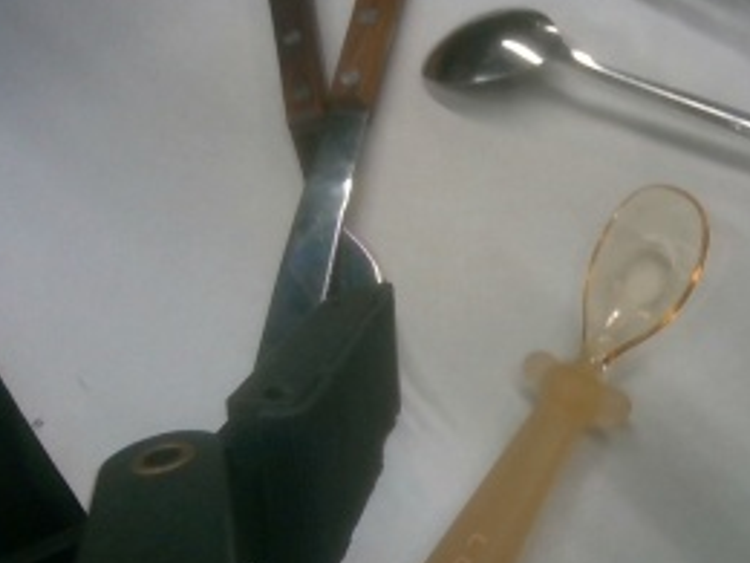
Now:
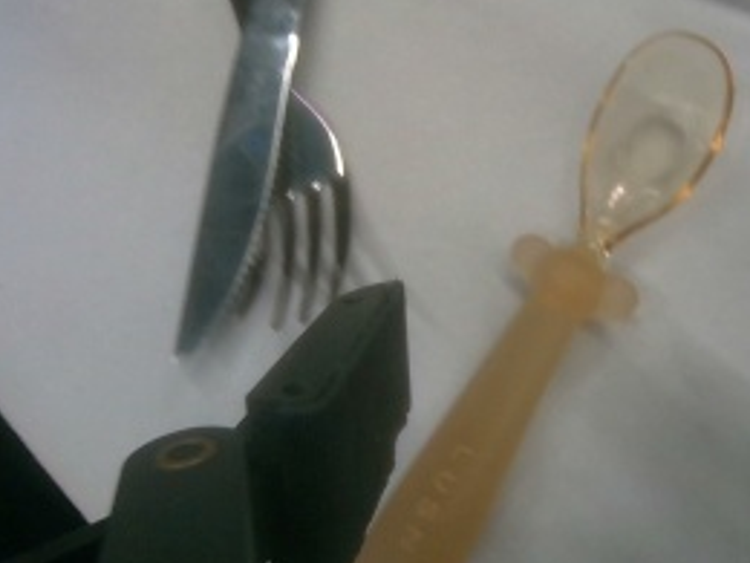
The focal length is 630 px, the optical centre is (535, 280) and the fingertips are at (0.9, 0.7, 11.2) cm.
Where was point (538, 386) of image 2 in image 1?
[544, 482]
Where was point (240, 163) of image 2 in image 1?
[299, 287]
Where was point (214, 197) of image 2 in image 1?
[275, 317]
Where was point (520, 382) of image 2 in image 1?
[529, 478]
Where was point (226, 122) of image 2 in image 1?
[290, 251]
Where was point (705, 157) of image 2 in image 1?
[688, 285]
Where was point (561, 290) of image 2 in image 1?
[564, 398]
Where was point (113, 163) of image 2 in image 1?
[192, 287]
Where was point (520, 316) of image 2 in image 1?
[530, 420]
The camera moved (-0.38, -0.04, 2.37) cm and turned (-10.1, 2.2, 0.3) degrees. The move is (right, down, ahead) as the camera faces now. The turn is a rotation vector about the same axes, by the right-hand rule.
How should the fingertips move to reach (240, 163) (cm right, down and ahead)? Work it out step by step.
Same point in image 1: (299, 287)
Lens distortion: small
Corrected for the turn = (299, 287) rotated by (10.1, -2.2, -0.3) degrees = (267, 176)
Disparity in x = 267 - 240 = 27 px
Pixels from centre = 267 - 535 = -268 px
Depth = (focal length * move right - pixels from centre * move ahead) / disparity = (630 * (-0.38) - (-268) * 2.37) / 27 = (-239.4 - (-635.16)) / 27 = 395.76 / 27 = 14.7 cm
Right of the camera = (x - centre x) * depth / focal length = (240 - 535) * 14.7 / 630 = -6.9 cm
Down from the camera = (y - centre y) * depth / focal length = (163 - 280) * 14.7 / 630 = -2.7 cm
From the fingertips = (right, down, depth) - fingertips = (-6.9, -2.7, 14.7) - (0.9, 0.7, 11.2) = (-7.8, -3.4, 3.5) cm
Between the fingers? no
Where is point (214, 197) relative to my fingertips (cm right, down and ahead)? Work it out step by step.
Same point in image 1: (275, 317)
Lens distortion: small
Corrected for the turn = (275, 317) rotated by (10.1, -2.2, -0.3) degrees = (245, 207)
Disparity in x = 245 - 214 = 31 px
Pixels from centre = 245 - 535 = -290 px
Depth = (focal length * move right - pixels from centre * move ahead) / disparity = (630 * (-0.38) - (-290) * 2.37) / 31 = (-239.4 - (-687.3)) / 31 = 447.9 / 31 = 14.4 cm
Right of the camera = (x - centre x) * depth / focal length = (214 - 535) * 14.4 / 630 = -7.3 cm
Down from the camera = (y - centre y) * depth / focal length = (197 - 280) * 14.4 / 630 = -1.9 cm
From the fingertips = (right, down, depth) - fingertips = (-7.3, -1.9, 14.4) - (0.9, 0.7, 11.2) = (-8.2, -2.6, 3.2) cm
Between the fingers? no
